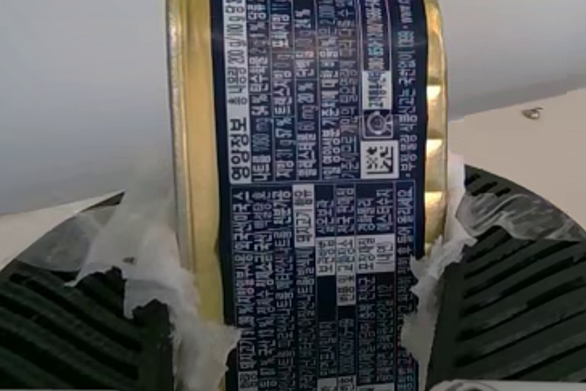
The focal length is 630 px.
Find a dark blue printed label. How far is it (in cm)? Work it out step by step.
Position in the image: (319, 53)
Edges: (221, 204), (422, 197)
Span in the image = √((422 − 221)² + (204 − 197)²) = 201 px
Actual span ≈ 3.4 cm
Distance = focal length × actual span ÷ span in the image = 630 × 3.4 ÷ 201 = 10.7 cm
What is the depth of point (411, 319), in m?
0.112
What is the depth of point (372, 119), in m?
0.106
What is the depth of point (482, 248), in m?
0.105
